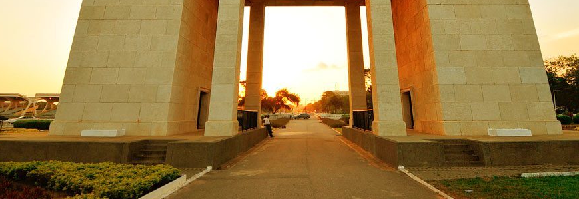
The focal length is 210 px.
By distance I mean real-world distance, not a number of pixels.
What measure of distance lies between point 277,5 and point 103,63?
1559 cm

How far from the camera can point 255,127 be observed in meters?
16.9

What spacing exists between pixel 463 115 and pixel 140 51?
62.4ft

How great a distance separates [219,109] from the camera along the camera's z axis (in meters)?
11.8

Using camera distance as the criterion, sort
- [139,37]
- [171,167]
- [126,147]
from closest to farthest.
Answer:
[171,167] → [126,147] → [139,37]

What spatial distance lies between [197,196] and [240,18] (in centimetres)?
1031

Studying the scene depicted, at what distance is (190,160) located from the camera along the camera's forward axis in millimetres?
8400

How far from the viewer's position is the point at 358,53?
19400mm

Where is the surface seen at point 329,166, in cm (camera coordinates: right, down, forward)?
(157, 260, 822)

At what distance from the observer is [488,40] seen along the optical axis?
11.9 m

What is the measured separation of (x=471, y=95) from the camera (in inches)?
452

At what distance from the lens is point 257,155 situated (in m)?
10.6

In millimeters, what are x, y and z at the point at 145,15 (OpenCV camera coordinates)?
(-8835, -5227, 13672)

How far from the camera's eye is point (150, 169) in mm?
6327

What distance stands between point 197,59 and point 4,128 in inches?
731

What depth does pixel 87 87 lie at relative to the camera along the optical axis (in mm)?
12976

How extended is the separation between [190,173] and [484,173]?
9.88 metres

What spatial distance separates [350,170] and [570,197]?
5.20 metres

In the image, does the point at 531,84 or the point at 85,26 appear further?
the point at 85,26

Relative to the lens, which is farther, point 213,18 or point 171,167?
point 213,18

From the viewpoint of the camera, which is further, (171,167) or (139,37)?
(139,37)

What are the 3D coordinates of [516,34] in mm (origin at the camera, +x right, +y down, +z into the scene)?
(13589, -3869, 11844)

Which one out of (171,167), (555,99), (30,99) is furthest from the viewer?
(30,99)
